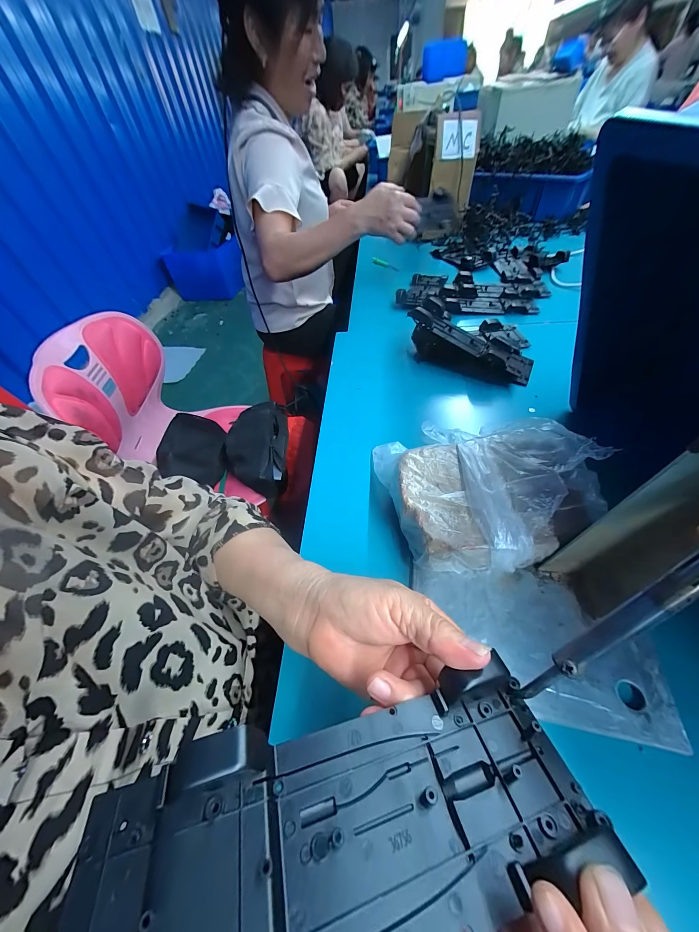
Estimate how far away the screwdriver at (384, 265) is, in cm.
82.2
